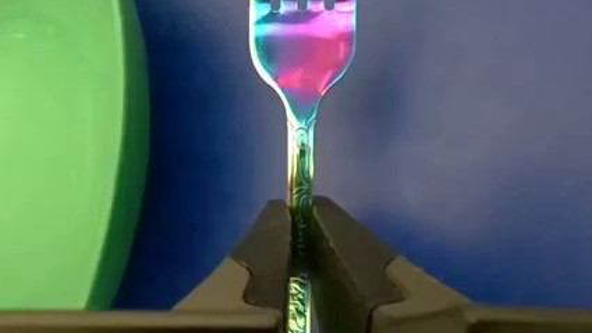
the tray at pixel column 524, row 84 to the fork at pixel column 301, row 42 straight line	5.8 cm.
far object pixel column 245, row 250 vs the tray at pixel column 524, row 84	The tray at pixel column 524, row 84.
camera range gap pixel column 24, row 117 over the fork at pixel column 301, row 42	9.3 cm.
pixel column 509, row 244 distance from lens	11.3 cm.
